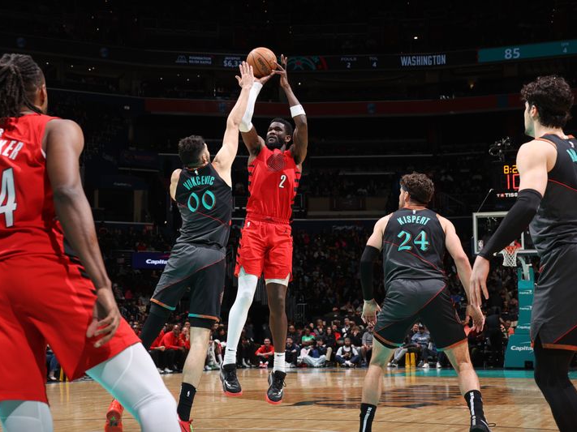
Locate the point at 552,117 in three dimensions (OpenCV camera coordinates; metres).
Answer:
(1.40, -0.53, 3.91)

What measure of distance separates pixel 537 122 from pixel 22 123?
8.61 feet

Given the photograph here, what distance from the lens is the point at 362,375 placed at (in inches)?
606

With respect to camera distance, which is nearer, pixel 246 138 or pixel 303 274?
pixel 246 138

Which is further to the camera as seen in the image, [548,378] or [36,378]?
[548,378]

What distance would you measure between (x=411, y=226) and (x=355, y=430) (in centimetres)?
170

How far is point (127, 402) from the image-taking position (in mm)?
2623

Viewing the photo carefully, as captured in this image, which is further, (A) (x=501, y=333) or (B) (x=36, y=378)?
(A) (x=501, y=333)

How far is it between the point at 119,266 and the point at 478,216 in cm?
1411

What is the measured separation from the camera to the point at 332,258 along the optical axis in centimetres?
3008

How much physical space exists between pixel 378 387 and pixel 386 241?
3.59 feet

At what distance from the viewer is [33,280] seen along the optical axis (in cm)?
257

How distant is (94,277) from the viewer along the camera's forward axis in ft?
8.38

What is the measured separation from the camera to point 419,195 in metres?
5.53

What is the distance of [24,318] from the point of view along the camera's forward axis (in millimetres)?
2580

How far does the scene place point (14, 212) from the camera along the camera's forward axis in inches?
104

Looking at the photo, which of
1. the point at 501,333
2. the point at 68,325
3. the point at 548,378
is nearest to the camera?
the point at 68,325

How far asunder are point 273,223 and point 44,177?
4.56m

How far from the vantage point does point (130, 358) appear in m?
2.61

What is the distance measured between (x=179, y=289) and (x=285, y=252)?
161 centimetres

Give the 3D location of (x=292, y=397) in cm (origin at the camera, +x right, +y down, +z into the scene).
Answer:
(5, 231, 929)

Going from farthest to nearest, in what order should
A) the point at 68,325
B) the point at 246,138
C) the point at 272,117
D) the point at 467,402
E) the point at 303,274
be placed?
the point at 272,117 > the point at 303,274 > the point at 246,138 > the point at 467,402 > the point at 68,325

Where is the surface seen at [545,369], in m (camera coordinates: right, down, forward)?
(1.23, 0.74, 3.52)
